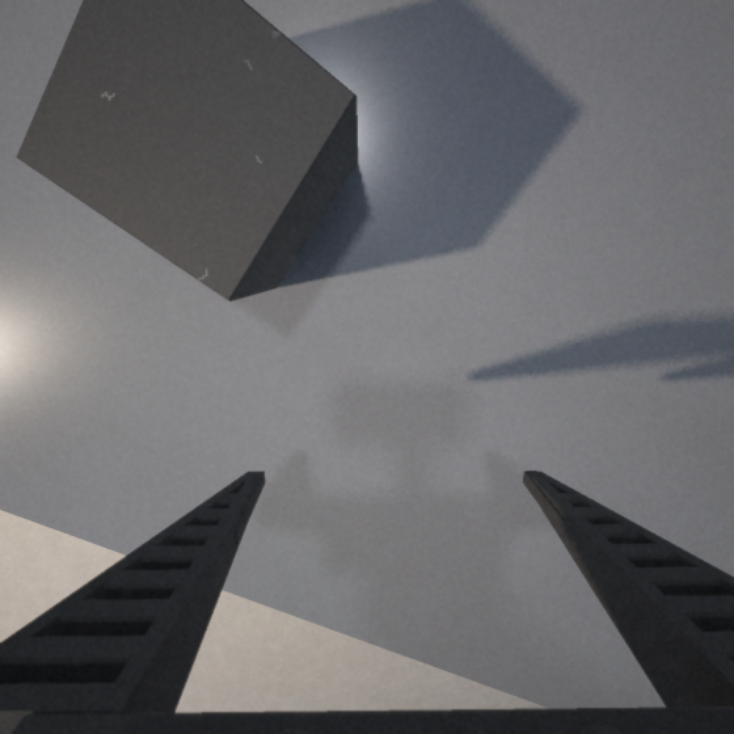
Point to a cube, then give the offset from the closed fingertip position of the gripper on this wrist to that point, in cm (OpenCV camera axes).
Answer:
[197, 135], offset (-4.8, -8.7, -2.6)

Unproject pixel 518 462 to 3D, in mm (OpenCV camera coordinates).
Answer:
(73, 46, 176)

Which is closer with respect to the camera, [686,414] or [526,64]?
[526,64]

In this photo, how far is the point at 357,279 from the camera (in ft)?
0.497

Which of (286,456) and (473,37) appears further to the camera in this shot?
(286,456)

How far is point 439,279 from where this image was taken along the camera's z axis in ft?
0.499

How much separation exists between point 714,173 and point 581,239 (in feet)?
0.179

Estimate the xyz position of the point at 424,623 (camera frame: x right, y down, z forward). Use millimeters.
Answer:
(31, 141, 202)

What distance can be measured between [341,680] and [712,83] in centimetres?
193.4

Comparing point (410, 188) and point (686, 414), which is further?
point (686, 414)

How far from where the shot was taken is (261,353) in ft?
0.522

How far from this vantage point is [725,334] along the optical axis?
0.526ft

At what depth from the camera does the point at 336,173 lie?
116 millimetres

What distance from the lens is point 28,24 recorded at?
126mm

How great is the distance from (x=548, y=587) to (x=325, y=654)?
5.329ft

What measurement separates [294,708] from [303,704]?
0.045 meters

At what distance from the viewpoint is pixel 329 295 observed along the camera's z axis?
0.153m

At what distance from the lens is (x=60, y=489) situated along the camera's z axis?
17.5 centimetres
